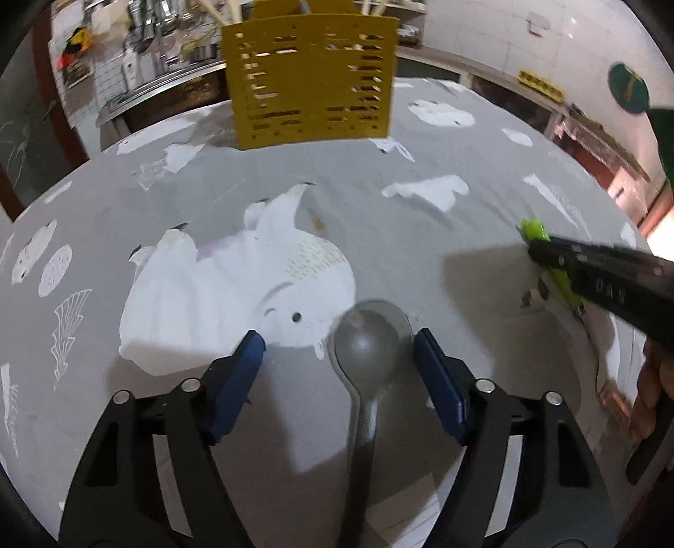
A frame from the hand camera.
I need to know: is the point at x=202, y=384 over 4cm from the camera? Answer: Yes.
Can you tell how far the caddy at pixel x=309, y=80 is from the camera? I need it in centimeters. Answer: 18cm.
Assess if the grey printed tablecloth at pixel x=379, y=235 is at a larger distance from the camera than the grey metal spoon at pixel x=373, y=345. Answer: Yes.
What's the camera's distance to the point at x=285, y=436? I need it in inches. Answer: 4in.
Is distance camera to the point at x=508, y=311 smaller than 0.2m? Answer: Yes.
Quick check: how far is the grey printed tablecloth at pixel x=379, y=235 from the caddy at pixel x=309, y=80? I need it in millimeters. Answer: 154mm.
